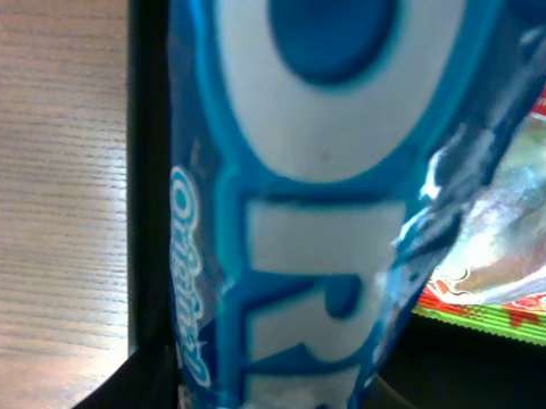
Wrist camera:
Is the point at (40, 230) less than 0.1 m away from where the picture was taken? no
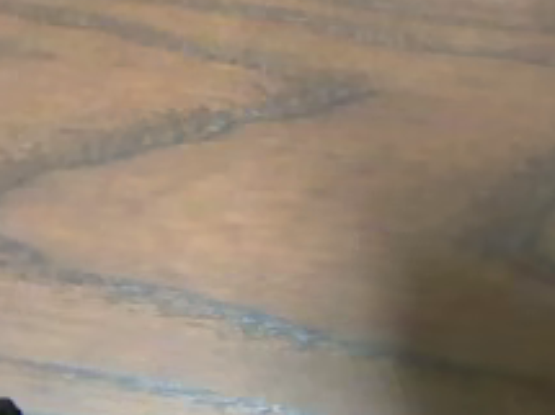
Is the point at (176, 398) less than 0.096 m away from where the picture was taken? no
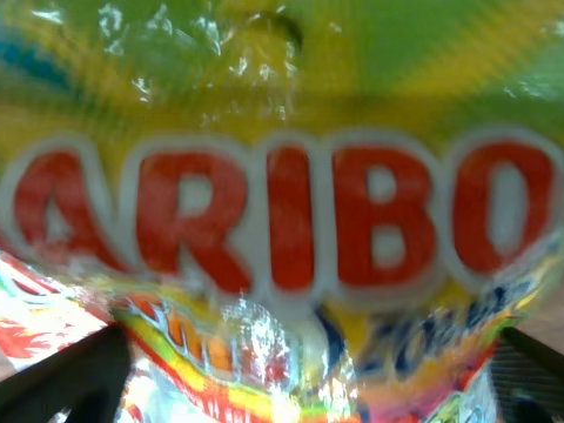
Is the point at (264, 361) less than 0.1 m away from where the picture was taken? yes
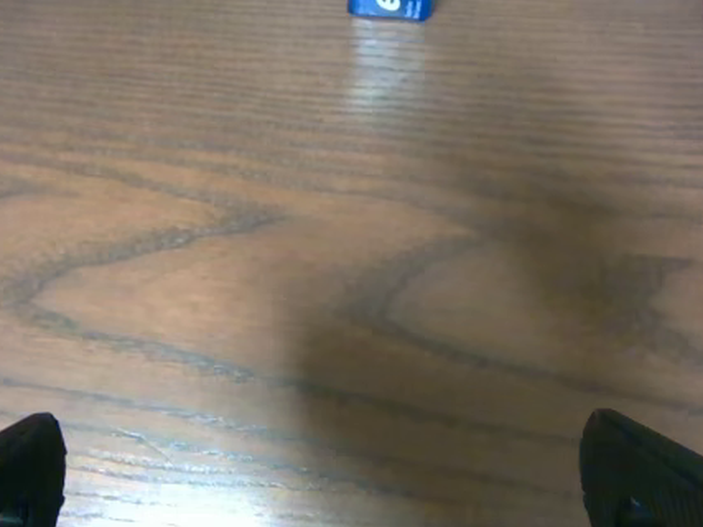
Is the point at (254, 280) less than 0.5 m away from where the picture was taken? yes
